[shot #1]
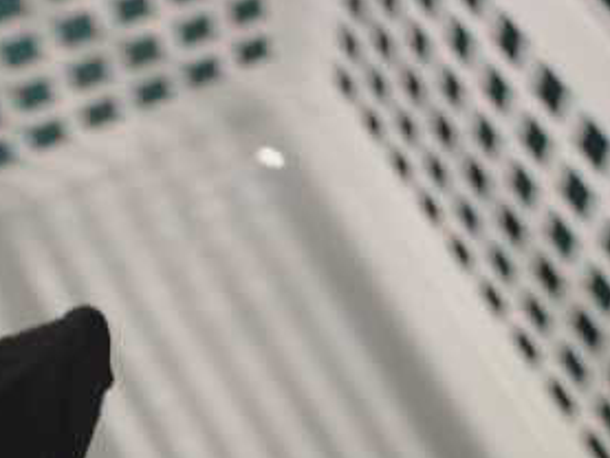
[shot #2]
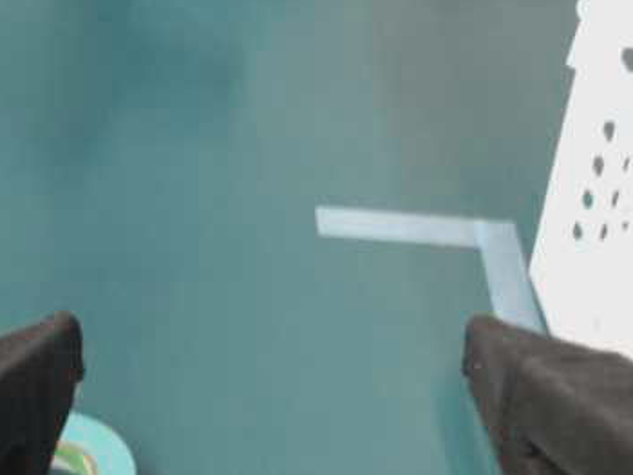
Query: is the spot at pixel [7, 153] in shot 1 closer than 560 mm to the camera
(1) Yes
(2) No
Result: 1
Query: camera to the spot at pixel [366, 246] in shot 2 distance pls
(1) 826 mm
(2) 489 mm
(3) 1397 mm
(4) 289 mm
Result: 2
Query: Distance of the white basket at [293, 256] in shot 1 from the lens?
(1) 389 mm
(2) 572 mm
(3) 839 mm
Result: 1
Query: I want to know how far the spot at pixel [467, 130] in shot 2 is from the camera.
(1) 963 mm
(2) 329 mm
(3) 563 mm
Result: 3
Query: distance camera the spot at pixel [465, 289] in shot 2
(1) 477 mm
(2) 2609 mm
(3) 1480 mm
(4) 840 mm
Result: 1
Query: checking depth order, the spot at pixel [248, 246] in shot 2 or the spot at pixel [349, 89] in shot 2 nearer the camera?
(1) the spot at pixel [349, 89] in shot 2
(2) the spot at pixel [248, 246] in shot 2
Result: 2
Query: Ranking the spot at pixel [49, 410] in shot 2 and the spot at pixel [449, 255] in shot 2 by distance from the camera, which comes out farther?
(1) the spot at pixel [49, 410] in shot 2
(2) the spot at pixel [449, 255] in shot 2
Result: 2
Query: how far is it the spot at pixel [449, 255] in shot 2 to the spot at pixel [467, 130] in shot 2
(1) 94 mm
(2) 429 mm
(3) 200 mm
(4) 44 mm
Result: 1
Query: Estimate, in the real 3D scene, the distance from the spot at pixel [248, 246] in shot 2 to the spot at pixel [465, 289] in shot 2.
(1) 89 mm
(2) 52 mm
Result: 1
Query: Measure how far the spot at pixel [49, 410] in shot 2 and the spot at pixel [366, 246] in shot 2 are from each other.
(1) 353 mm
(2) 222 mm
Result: 1
